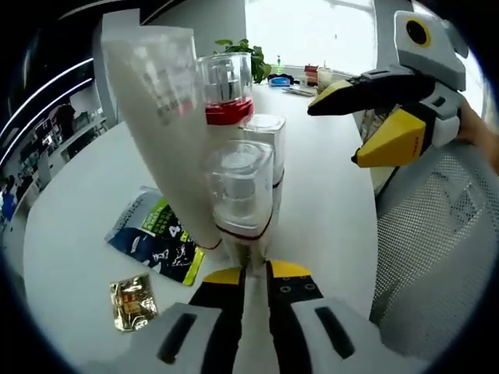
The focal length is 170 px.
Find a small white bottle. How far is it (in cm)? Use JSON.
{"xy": [238, 169], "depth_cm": 6.2}
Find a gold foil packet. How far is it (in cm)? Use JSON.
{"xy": [134, 296], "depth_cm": 11.0}
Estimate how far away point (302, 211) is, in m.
0.20
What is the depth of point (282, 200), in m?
0.21
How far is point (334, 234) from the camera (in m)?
0.17
